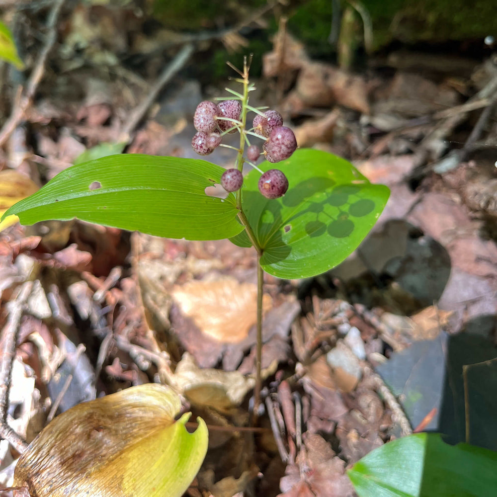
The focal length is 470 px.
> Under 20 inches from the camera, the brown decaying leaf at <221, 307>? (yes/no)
yes
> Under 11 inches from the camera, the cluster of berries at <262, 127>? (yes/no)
yes
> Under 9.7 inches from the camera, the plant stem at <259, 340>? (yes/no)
yes
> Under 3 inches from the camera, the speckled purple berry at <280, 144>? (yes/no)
no
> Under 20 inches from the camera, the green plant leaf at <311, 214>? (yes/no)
yes
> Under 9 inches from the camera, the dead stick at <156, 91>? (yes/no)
no
